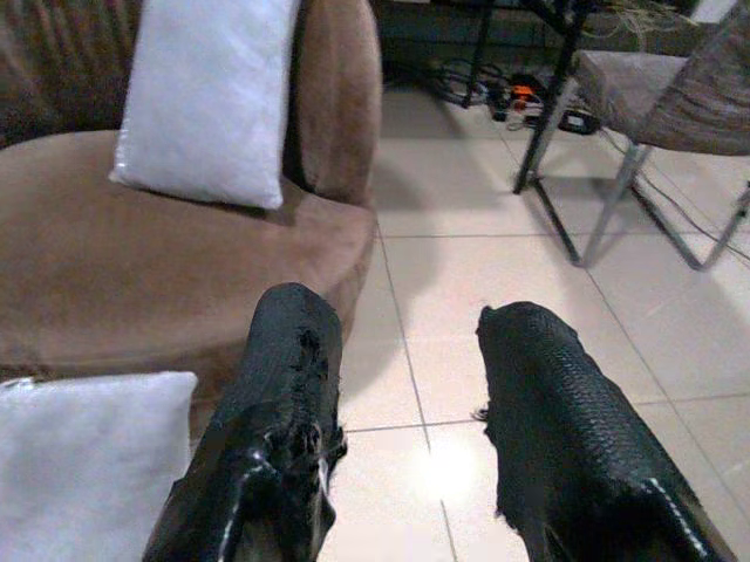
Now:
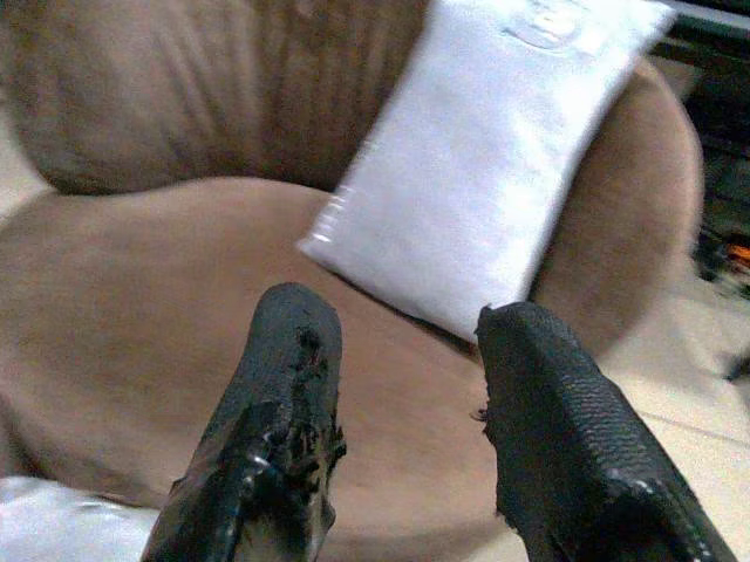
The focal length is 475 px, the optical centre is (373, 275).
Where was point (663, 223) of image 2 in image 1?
[356, 84]
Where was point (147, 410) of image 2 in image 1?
[23, 317]
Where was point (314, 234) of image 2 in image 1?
[117, 164]
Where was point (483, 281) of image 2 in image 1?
[246, 160]
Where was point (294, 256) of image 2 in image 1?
[110, 186]
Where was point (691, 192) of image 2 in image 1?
[371, 56]
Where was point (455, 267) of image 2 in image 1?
[221, 156]
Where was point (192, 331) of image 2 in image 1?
[38, 259]
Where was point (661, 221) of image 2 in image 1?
[355, 83]
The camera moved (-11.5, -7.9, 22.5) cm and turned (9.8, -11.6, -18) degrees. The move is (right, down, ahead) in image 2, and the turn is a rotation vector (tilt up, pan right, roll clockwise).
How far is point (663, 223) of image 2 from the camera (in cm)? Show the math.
Match in image 1: (356, 84)
Lens distortion: small
With the camera's turn undone = (356, 84) rotated by (-9.8, 11.6, 18) degrees = (496, 187)
Disparity in x = 496 - 663 = -167 px
Pixels from centre = 496 - 373 = 123 px
Depth = (focal length * move right - pixels from centre * move ahead) / disparity = (475 * (-11.5) - 123 * 22.5) / (-167) = (-5462.5 - 2767.5) / (-167) = -8230 / (-167) = 49.3 cm
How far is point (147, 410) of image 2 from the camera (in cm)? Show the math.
Match in image 1: (23, 317)
Lens distortion: small
With the camera's turn undone = (23, 317) rotated by (-9.8, 11.6, 18) degrees = (142, 304)
Disparity in y = 304 - 410 = -106 px
Pixels from centre = 304 - 275 = 29 px
Depth = (focal length * move down - pixels from centre * move ahead) / disparity = (475 * (-7.9) - 29 * 22.5) / (-106) = (-3752.5 - 652.5) / (-106) = -4405 / (-106) = 41.6 cm
